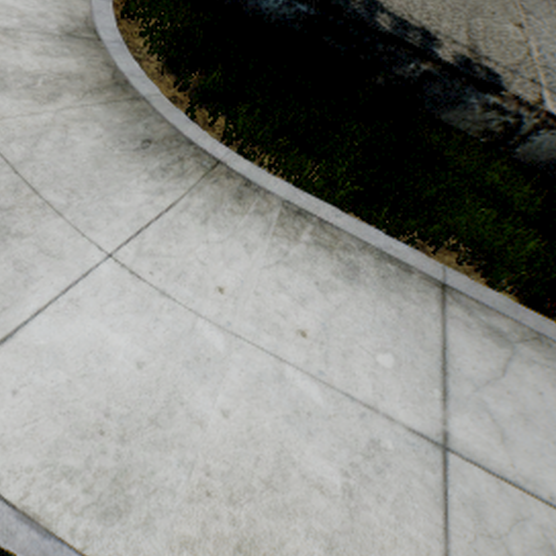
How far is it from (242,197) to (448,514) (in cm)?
207

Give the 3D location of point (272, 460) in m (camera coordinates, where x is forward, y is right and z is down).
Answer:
(3.06, -0.06, 0.80)

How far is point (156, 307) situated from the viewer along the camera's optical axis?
3.29 metres

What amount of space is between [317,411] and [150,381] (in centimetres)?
87

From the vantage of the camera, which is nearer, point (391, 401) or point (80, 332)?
point (80, 332)

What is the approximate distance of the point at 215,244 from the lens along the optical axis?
383cm

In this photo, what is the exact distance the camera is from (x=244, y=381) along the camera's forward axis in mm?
3274

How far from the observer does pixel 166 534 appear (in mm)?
2587

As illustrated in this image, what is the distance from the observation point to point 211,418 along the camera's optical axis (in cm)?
304

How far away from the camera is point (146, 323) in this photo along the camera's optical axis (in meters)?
3.19

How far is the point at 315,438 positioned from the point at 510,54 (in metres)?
5.27

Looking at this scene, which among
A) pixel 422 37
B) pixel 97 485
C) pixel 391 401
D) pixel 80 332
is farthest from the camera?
pixel 422 37

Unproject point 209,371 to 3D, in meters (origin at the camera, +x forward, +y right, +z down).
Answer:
(3.21, -0.36, 0.44)

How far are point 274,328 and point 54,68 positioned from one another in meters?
2.35

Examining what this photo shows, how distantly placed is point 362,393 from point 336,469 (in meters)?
0.52

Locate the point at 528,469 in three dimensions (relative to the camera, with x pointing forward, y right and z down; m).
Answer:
(3.86, 1.21, 0.96)

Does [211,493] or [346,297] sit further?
[346,297]

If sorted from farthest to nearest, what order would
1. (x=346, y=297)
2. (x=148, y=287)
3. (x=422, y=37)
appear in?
(x=422, y=37) → (x=346, y=297) → (x=148, y=287)

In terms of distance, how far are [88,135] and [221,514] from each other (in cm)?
237

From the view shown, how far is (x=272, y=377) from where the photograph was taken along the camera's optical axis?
11.1ft

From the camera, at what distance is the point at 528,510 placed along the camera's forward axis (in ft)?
12.0

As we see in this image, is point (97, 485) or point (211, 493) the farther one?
point (211, 493)

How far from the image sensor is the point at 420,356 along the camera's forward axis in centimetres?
405
